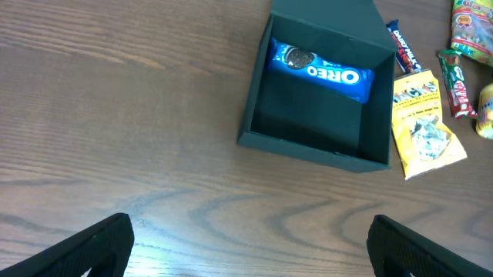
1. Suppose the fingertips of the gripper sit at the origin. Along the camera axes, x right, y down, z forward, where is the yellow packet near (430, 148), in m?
0.294, -0.017, 0.303
